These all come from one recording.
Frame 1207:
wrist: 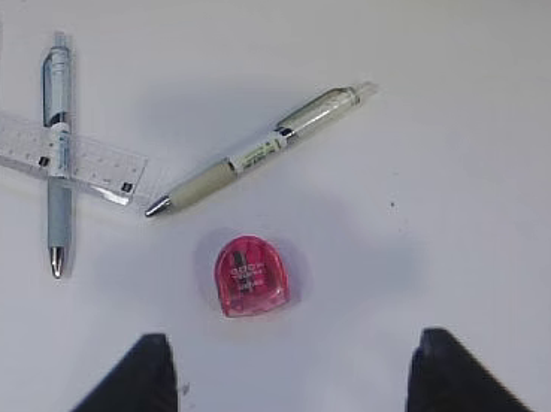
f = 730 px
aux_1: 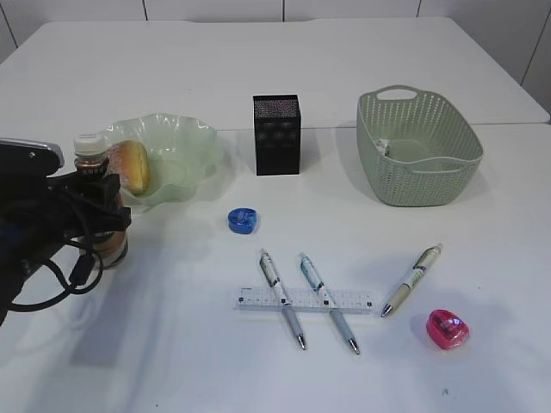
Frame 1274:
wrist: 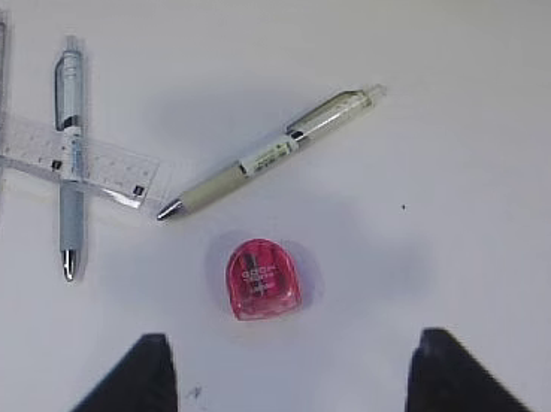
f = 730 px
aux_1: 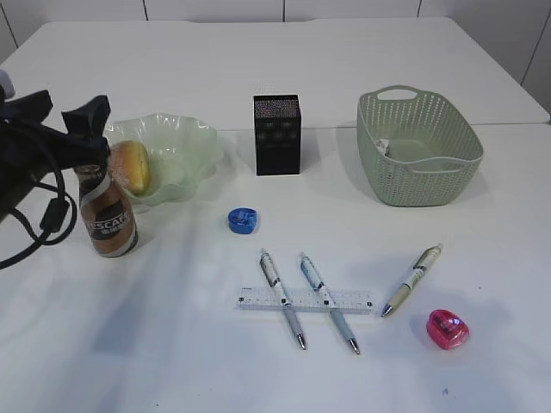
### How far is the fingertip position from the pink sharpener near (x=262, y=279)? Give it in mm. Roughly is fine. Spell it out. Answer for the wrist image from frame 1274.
Two hundred fifty-eight millimetres.

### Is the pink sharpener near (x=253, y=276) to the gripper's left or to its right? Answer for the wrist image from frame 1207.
Left.

